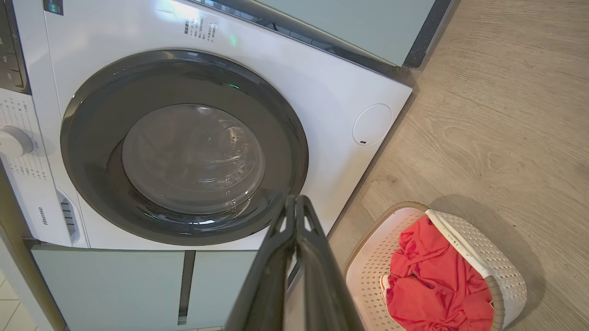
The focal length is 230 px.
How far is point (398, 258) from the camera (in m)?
0.472
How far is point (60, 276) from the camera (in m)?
0.604
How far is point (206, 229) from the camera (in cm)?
61.2
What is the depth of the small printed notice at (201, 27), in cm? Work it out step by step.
Real span: about 5.5 cm
Edges: (184, 25), (217, 29)
Span in pixels = sqrt((217 - 184)^2 + (29 - 25)^2) = 33 px
Distance from the camera = focal length * real span / span in pixels = 230 * 5.5 / 33 = 38.3 cm
